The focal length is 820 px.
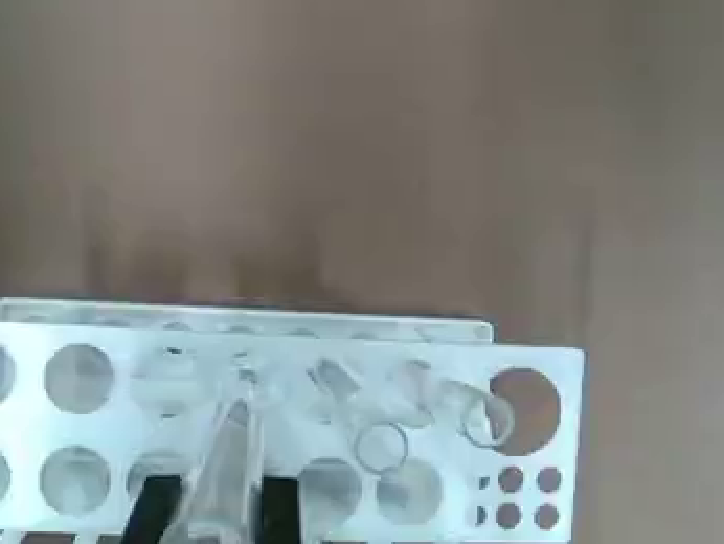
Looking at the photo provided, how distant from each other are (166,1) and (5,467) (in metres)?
0.206

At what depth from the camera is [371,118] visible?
0.365 meters

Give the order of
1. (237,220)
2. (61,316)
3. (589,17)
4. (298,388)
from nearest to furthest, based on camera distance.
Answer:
1. (298,388)
2. (61,316)
3. (237,220)
4. (589,17)

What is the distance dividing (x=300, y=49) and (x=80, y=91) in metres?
0.098

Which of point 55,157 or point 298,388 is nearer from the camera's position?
point 298,388

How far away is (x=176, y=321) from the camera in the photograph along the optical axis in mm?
341

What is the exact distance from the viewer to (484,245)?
0.378 meters

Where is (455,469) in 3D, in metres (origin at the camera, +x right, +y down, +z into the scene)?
(0.031, 0.067, 0.282)

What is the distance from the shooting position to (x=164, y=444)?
0.852ft

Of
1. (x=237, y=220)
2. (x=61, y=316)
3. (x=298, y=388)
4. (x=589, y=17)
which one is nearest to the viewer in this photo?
(x=298, y=388)

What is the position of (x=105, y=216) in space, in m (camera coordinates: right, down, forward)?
(-0.112, -0.024, 0.345)

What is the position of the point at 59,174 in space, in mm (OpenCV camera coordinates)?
(-132, -42, 341)

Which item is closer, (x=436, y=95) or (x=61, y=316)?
(x=61, y=316)

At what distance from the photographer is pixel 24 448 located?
0.252 metres

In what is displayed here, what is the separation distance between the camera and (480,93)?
1.226 ft

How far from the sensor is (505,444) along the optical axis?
314 mm

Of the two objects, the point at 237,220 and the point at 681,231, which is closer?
the point at 237,220

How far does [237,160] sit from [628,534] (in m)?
0.252

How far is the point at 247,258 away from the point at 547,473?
0.152m

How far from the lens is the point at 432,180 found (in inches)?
14.63

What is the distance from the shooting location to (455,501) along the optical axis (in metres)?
0.283

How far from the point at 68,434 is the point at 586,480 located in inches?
9.66

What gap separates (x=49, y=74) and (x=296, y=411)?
0.614ft
